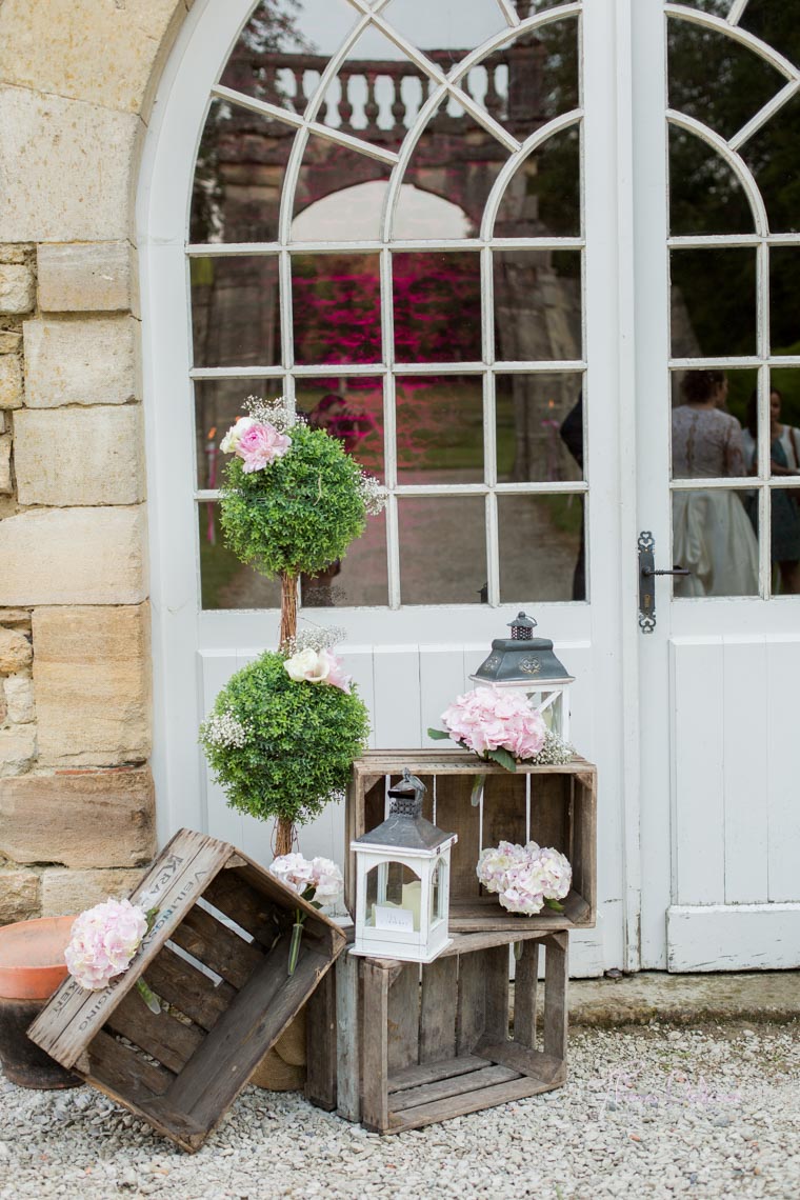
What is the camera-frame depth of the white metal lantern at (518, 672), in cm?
281.8
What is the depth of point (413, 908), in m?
2.656
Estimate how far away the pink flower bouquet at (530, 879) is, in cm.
281.6
